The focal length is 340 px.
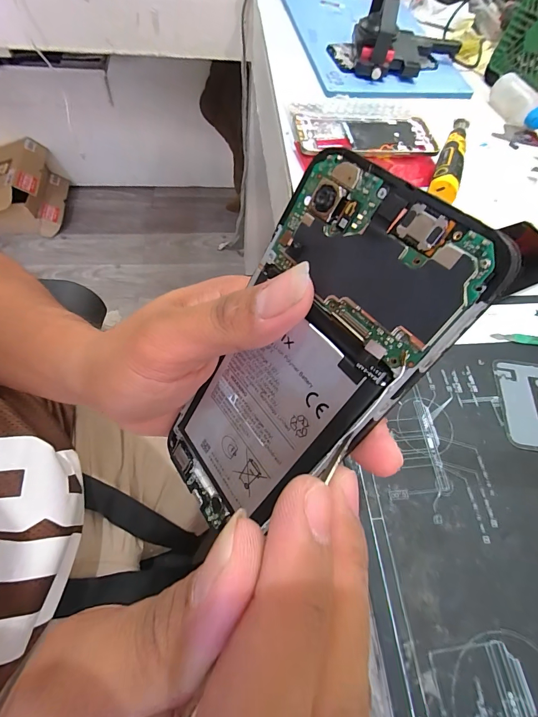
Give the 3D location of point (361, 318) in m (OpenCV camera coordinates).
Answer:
(0.029, -0.013, 0.108)

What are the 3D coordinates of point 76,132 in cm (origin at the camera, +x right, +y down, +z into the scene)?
(-68.7, -81.0, 121.4)

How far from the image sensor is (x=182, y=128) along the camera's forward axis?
125.8cm

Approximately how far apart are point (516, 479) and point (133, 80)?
1443 mm

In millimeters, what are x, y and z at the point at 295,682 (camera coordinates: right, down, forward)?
(5, 57, 60)

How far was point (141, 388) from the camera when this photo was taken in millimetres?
135

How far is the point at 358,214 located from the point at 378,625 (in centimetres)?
22.0

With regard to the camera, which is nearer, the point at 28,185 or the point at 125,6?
the point at 125,6

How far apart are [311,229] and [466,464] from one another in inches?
8.34

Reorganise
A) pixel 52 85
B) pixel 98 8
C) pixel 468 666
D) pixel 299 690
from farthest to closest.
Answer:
pixel 52 85 > pixel 98 8 > pixel 468 666 > pixel 299 690

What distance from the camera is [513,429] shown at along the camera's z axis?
253mm

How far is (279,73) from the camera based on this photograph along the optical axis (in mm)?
667

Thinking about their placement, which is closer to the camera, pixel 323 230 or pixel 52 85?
pixel 323 230

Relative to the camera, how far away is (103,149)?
50.75 inches

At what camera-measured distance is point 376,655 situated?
19.2 centimetres

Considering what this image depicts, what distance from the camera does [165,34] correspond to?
2.172ft

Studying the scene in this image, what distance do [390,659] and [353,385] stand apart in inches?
7.05

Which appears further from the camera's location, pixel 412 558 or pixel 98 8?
pixel 98 8

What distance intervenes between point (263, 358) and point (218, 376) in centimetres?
2.8

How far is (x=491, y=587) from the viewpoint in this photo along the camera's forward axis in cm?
20.5

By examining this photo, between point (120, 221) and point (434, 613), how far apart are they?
1.54m

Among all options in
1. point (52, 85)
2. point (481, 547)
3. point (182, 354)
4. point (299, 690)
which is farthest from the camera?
point (52, 85)

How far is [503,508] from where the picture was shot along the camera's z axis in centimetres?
22.8
